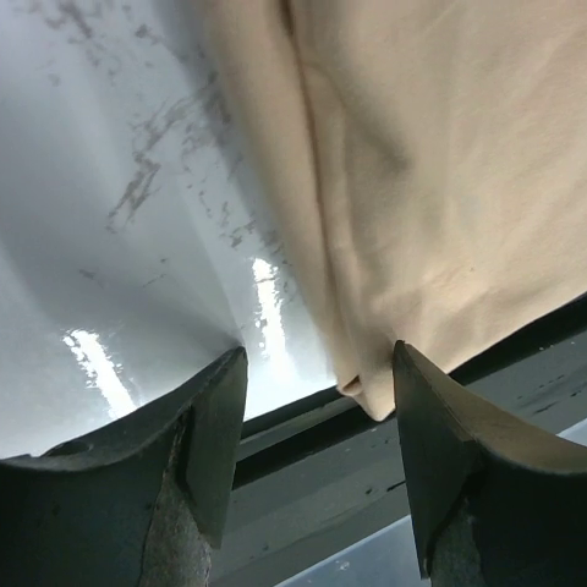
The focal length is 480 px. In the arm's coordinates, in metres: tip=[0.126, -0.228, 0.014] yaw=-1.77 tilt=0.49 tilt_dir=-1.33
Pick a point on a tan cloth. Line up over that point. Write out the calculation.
Tan cloth: at (470, 159)
Spot straight below the gripper: (301, 333)
Gap right in the picture ≈ 0.047 m
Gap up in the picture ≈ 0.054 m
Picture right, in the arm's axes = (cos(yaw), sin(yaw)) = (cos(-1.77), sin(-1.77)) = (-0.198, -0.980)
Picture up, in the arm's axes = (-sin(yaw), cos(yaw)) = (0.980, -0.198)
Move = gap right * picture right + gap up * picture up = 0.047 * (-0.198, -0.980) + 0.054 * (0.980, -0.198) = (0.044, -0.057) m
New position = tip + move = (0.126, -0.228) + (0.044, -0.057) = (0.170, -0.285) m
Distance to move = sqrt(0.044^2 + (-0.057)^2) = 0.072 m
Already lined up (within 0.02 m)? 0.072 >= 0.02, so no
